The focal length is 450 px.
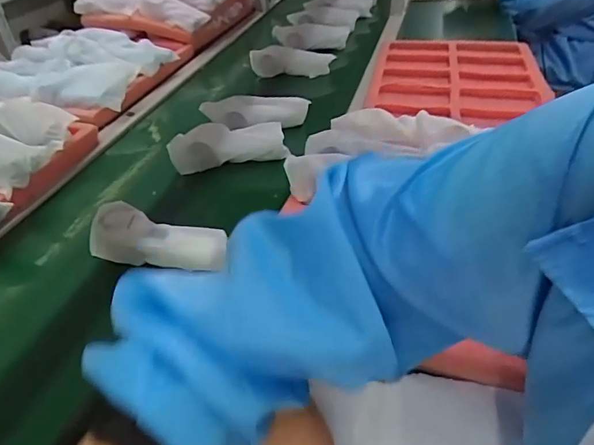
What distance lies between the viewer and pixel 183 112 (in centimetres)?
108.2

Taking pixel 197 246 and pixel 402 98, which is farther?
pixel 402 98

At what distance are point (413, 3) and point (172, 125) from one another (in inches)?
36.84

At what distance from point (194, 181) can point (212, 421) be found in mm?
536

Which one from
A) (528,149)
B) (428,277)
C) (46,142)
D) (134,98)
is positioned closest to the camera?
(528,149)

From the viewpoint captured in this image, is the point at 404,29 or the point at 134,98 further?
the point at 404,29

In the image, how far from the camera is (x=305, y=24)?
1.152 metres

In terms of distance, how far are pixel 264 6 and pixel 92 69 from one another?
83.7 centimetres

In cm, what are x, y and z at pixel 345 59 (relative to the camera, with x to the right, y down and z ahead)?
(12.5, -42.6, 118.0)

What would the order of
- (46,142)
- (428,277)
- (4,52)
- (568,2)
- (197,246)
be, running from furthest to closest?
(4,52) → (568,2) → (46,142) → (197,246) → (428,277)

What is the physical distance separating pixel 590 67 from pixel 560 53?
9.5 centimetres

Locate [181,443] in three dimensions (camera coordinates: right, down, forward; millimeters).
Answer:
(-61, 117, 234)

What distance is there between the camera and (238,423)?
249 millimetres

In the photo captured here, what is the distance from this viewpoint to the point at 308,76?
102.2cm

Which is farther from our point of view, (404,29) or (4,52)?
(4,52)

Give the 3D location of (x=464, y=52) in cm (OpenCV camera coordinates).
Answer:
(37.9, -38.4, 102.6)

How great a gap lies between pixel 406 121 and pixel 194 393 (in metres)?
0.584

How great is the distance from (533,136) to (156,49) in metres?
0.926

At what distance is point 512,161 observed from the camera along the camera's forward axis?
0.237 m

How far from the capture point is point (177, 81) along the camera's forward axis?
3.502ft

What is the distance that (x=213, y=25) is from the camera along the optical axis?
1162 millimetres

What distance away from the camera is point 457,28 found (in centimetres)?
134.3

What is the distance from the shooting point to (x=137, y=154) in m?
0.927
